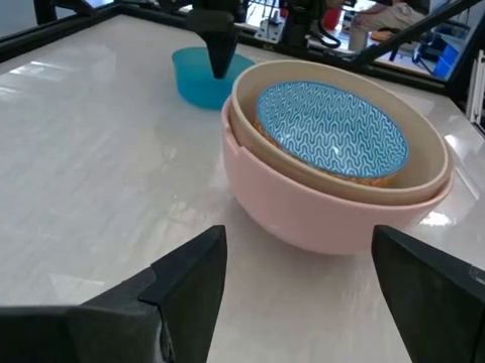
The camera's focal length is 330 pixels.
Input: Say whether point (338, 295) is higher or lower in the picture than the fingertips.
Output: Lower
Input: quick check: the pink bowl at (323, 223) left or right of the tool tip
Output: Right
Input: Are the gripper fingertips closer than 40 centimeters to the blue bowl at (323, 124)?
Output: Yep
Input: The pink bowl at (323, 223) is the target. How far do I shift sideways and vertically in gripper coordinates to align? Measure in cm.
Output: 2.3 centimeters to the right; 3.8 centimeters down
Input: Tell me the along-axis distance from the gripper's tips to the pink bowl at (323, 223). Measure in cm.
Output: 8.9 centimeters
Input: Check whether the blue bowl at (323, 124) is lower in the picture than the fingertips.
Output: Nope
